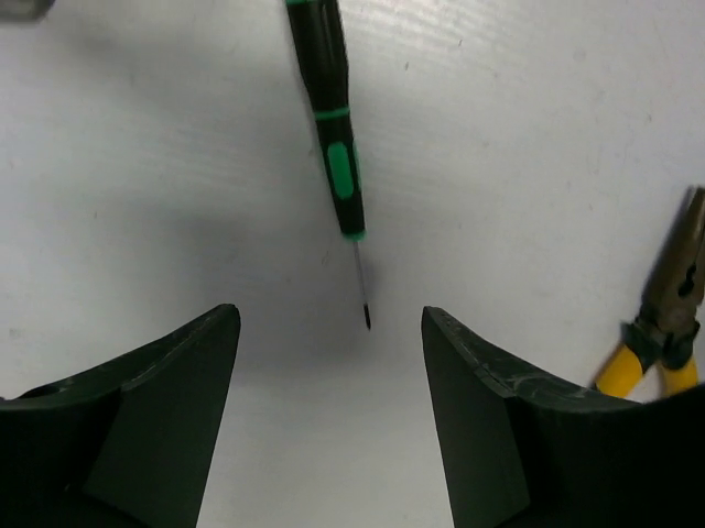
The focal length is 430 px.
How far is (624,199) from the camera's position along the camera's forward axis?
18.2 cm

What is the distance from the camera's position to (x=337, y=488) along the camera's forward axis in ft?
0.84

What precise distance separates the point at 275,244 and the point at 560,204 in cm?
12.0

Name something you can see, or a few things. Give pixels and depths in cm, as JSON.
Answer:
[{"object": "black-and-green screwdriver", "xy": [335, 143], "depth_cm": 15.1}]

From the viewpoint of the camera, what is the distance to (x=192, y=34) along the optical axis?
142mm

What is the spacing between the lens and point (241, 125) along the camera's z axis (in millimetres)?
157

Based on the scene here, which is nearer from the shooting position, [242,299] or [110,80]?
[110,80]

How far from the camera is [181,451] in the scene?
0.10m

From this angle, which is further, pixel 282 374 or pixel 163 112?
pixel 282 374

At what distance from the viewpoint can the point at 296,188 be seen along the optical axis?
16.9 cm

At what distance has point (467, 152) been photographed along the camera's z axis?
16.7 cm

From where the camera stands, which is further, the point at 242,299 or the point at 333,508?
the point at 333,508

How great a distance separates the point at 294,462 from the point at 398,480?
0.208 feet

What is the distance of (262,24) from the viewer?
14.3 centimetres

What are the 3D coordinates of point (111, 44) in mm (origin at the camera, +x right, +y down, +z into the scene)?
(-77, -74, 142)

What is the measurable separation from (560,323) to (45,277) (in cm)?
23.3

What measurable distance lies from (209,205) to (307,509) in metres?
0.20

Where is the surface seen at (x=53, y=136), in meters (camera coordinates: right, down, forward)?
(-0.104, -0.047, 0.153)
